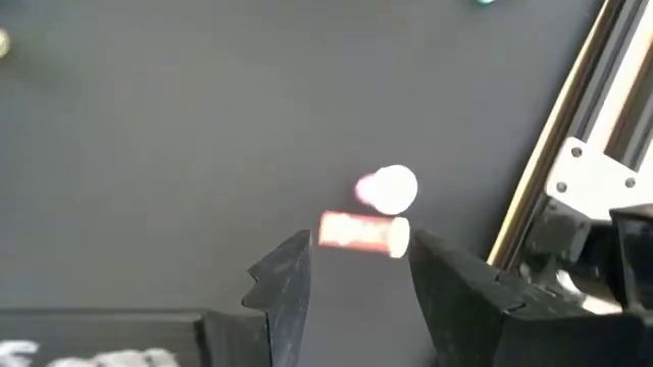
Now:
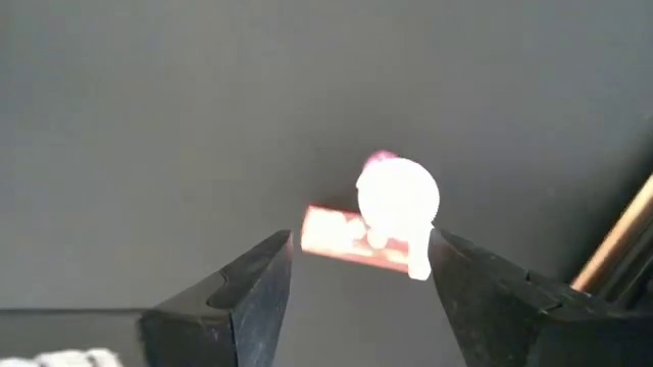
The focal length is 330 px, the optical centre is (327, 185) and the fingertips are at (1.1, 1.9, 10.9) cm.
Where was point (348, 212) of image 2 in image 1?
[350, 213]
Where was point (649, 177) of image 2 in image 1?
[524, 170]
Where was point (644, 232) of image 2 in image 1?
[529, 210]
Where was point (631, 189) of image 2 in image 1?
[515, 180]
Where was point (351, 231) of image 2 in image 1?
[353, 228]
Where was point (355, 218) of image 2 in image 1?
[355, 217]
